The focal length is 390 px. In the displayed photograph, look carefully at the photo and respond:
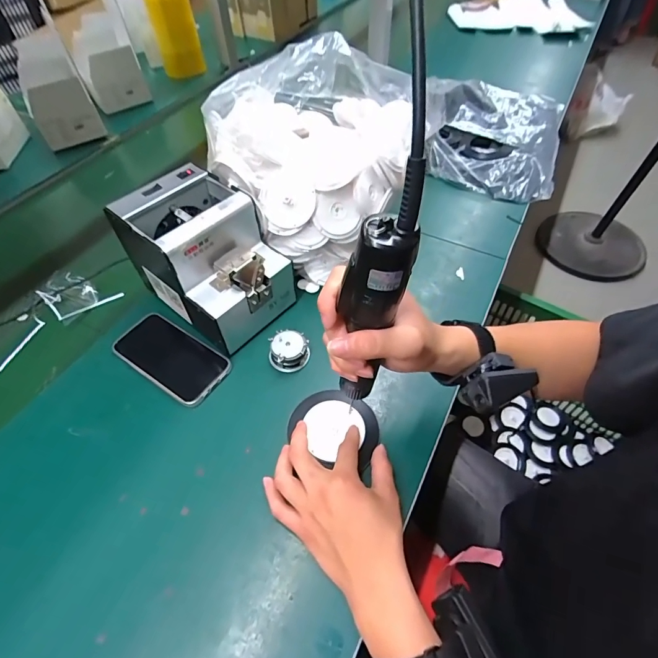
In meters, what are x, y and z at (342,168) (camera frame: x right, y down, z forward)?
(0.023, -0.267, 0.653)

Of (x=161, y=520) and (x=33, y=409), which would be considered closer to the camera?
(x=161, y=520)

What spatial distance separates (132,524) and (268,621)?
0.159 meters

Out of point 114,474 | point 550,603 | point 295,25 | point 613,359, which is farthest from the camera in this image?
point 295,25

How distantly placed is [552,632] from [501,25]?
1597 mm

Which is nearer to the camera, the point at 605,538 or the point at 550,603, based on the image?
the point at 605,538

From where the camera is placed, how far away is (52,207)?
84.6 cm

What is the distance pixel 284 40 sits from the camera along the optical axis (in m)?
1.166

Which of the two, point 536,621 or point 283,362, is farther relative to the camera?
point 283,362

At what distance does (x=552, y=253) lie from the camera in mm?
1625

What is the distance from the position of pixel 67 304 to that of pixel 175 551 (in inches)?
15.68

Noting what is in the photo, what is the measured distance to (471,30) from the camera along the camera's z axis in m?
1.280

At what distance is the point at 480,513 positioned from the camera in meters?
0.542

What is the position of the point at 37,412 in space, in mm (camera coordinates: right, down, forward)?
(-341, 98, 457)

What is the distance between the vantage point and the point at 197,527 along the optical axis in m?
0.380

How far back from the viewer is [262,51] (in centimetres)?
115.3

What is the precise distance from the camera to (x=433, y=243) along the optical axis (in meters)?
0.622

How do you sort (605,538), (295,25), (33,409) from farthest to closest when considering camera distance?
1. (295,25)
2. (33,409)
3. (605,538)

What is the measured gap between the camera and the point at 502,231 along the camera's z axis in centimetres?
63.5

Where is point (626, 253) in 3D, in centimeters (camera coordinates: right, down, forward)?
(122.0, -31.2, 160.8)

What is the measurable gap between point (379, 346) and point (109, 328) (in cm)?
41.6

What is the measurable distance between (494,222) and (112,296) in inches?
24.08

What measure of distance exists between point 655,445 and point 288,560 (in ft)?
1.016
